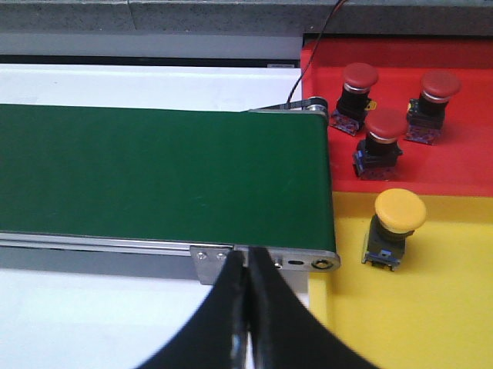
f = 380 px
Where is the red button at (358, 74) vertically in the frame compared to the red tray at (454, 167), up or down? Format: JSON

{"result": "up"}

Which way across the photo must the red button at (358, 74) be dragged so that it reaches the red tray at (454, 167)? Answer right or left. Format: JSON

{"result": "right"}

Does the yellow button at (401, 211) span more than 3 in in width? Format: JSON

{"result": false}

hey, quick one: which side does the yellow button at (401, 211) need to scoot toward to be centred horizontally in the picture? Format: JSON

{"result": "left"}

Is the red button at (358, 74) too wide for a 3.2 in grip? Format: JSON

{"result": false}

